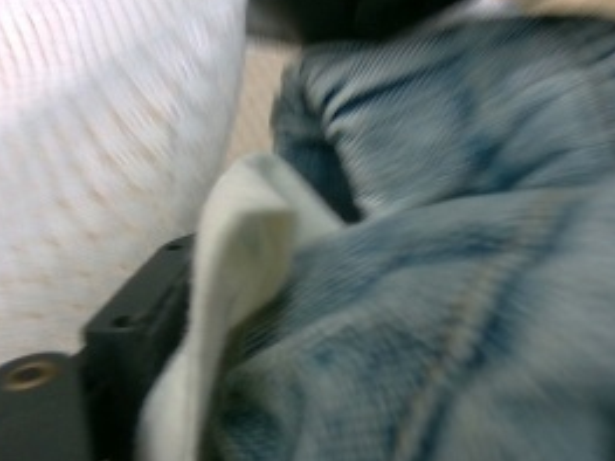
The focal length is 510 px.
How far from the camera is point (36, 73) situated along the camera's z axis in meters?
0.235

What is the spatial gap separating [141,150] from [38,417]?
0.171m

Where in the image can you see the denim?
[555,298]

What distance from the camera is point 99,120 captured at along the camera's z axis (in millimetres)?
225

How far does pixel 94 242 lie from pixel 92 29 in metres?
0.116

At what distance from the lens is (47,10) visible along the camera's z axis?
0.254 metres

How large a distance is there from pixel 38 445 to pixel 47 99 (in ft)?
0.680

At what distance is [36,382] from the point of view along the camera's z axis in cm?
6.9

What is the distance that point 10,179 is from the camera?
209 millimetres

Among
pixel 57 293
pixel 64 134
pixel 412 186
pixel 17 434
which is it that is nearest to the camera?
pixel 17 434

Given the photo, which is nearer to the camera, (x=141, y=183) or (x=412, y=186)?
(x=412, y=186)

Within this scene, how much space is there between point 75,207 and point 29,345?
0.179ft

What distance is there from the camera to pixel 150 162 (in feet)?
0.711

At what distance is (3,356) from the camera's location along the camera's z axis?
0.176 meters

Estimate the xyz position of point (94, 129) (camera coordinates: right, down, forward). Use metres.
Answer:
(-0.090, -0.043, 0.223)

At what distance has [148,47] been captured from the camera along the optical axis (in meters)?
0.247

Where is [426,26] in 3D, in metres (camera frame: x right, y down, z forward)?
(0.025, -0.042, 0.102)

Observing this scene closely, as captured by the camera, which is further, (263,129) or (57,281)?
(263,129)
